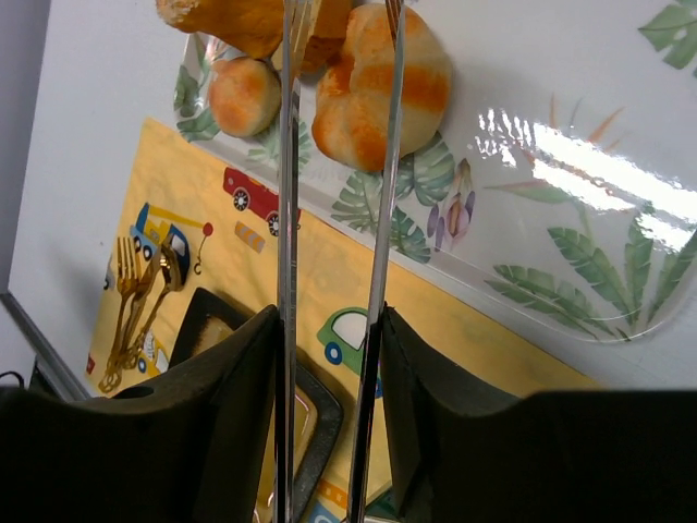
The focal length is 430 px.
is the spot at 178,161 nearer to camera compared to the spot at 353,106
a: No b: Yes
a
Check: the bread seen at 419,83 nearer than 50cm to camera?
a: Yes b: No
a
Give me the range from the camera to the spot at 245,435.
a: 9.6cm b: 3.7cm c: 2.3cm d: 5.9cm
a
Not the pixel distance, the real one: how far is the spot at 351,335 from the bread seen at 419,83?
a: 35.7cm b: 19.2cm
b
